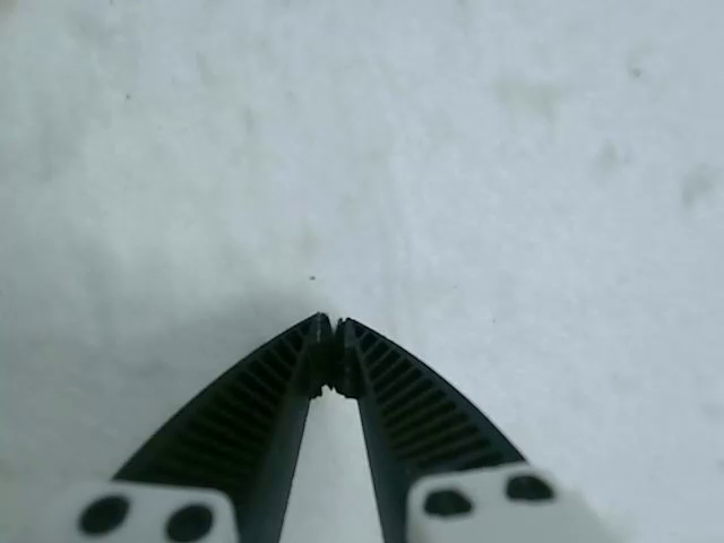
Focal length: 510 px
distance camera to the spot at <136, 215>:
12.4 cm
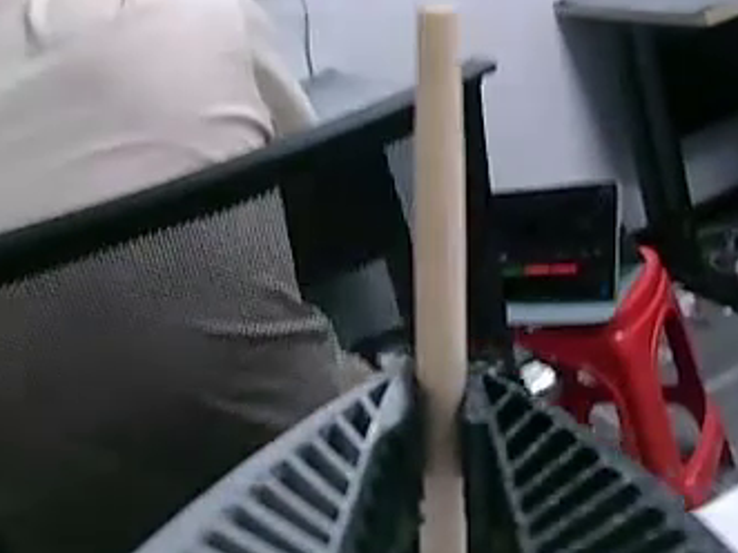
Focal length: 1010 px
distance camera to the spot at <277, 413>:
72.2 cm
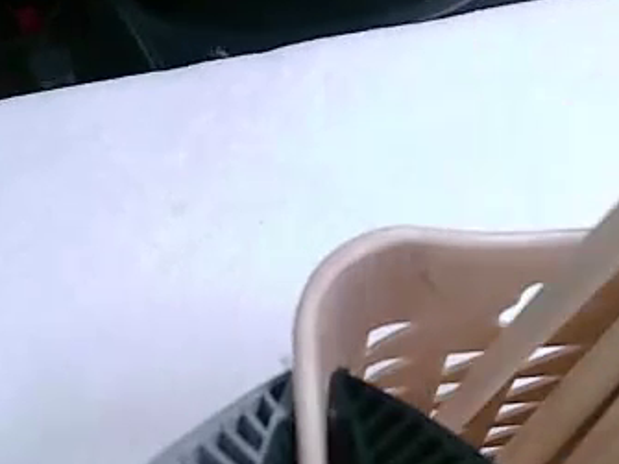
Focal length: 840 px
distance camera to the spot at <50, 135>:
33.4 cm
